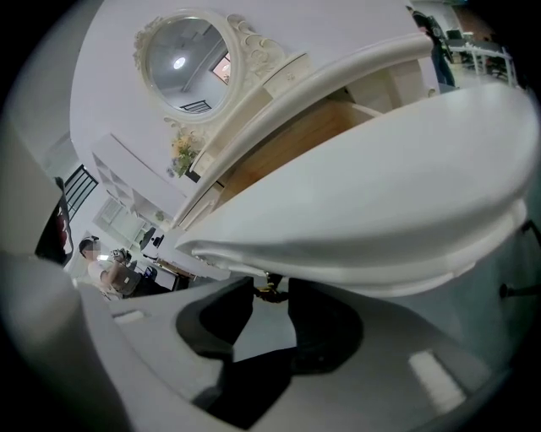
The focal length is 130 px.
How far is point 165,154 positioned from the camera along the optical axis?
73.6 centimetres

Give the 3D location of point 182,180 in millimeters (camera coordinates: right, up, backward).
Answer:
(-792, 316, -988)

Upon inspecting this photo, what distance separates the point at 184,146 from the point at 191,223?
0.44m

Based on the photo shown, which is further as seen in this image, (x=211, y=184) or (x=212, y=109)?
(x=212, y=109)

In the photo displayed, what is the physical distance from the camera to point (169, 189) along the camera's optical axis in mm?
1047

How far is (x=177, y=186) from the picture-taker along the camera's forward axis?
3.487ft

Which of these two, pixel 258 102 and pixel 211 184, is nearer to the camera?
pixel 211 184

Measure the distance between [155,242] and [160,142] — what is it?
1914mm

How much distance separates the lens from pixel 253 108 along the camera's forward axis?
1.326 ft

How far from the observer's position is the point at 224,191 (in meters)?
0.33

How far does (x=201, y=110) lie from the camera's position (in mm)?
482

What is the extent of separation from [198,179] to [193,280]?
76.74 inches

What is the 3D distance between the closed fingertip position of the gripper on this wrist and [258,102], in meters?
0.55

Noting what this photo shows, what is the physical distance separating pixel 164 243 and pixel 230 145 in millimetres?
1170

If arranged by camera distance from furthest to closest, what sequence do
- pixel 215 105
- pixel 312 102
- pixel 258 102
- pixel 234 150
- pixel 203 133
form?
pixel 203 133 → pixel 215 105 → pixel 258 102 → pixel 234 150 → pixel 312 102

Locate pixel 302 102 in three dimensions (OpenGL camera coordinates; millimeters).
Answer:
(37, 131, -116)

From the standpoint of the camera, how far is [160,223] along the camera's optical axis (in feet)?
4.48

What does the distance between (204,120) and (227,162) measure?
543 millimetres

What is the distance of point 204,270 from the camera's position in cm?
110.8

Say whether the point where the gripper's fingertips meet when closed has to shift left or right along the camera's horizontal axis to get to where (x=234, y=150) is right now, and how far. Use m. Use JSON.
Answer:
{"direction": "left", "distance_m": 0.052}

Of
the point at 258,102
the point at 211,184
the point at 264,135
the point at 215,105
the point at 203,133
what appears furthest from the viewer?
the point at 203,133

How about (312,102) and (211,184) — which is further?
(211,184)

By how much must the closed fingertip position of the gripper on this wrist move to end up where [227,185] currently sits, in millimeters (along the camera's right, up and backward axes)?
(-105, 133, -215)

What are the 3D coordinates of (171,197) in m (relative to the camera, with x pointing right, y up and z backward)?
(-0.964, 0.170, -1.050)

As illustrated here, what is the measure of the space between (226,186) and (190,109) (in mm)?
594

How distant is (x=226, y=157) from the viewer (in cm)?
20.9
